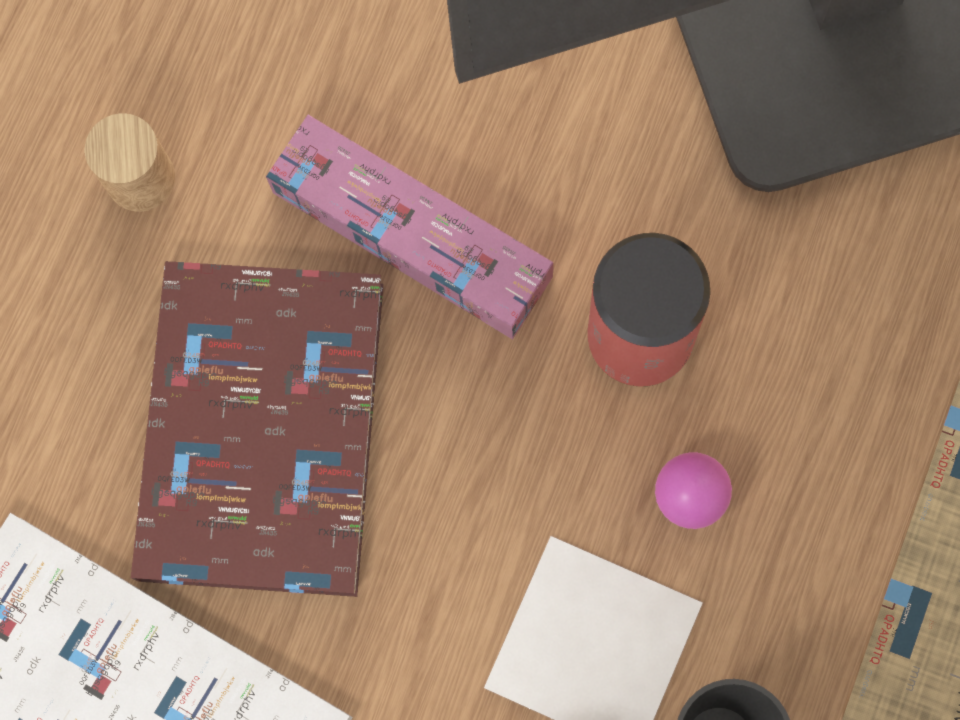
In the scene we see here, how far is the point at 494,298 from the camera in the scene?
1.187 metres

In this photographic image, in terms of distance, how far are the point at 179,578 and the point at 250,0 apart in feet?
1.241

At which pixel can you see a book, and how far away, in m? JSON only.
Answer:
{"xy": [259, 429], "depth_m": 1.187}

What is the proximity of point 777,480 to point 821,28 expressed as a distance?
0.290 meters

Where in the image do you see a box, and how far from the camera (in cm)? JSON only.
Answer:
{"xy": [410, 226], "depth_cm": 119.8}

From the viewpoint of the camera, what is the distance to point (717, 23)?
124.8 cm

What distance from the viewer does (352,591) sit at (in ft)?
3.821

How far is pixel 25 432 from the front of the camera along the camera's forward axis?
1215mm

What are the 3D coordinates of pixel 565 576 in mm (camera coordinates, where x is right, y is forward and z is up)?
(52, 1184, -131)

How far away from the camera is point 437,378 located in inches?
47.82

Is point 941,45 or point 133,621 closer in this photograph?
point 133,621

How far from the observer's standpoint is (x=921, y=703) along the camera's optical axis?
180.6cm

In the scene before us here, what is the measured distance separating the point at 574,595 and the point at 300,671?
0.171 meters

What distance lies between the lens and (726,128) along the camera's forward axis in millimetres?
1233

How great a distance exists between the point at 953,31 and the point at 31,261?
60.1cm

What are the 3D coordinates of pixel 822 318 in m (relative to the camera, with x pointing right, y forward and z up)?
(0.212, 1.216, 0.026)

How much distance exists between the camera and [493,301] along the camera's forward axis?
3.893 feet

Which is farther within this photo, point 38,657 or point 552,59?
point 552,59
